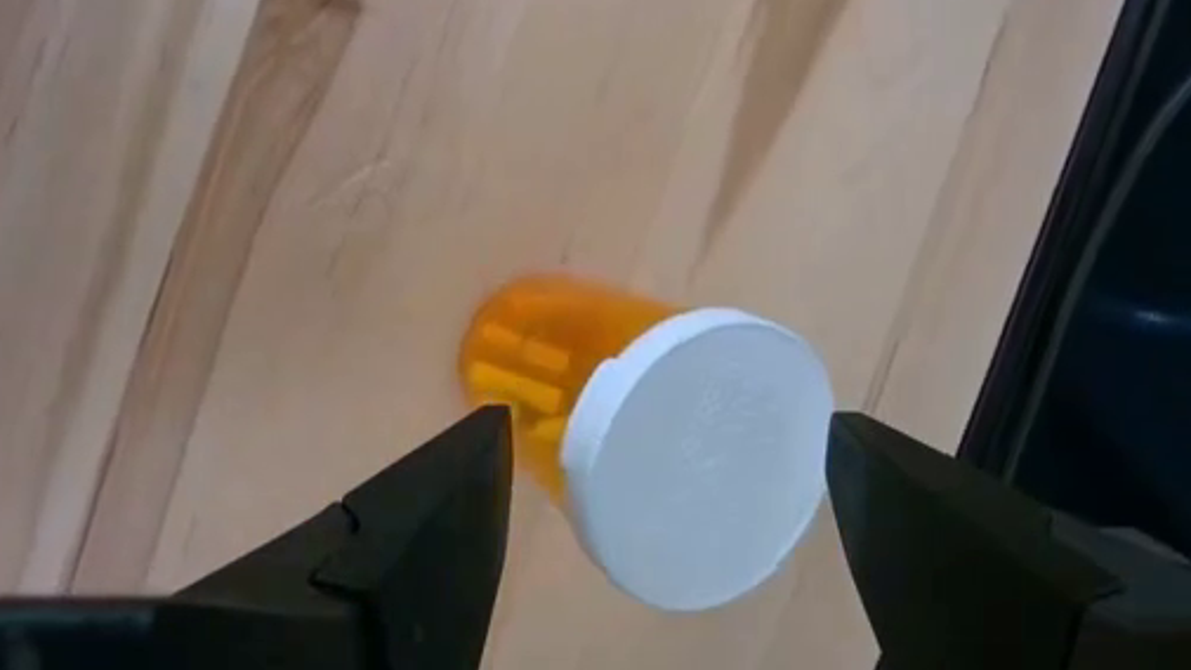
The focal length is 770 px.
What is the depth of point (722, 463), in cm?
11.7
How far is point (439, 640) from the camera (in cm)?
7.6
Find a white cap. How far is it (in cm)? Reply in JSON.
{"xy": [692, 456], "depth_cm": 11.4}
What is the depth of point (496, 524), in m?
0.098
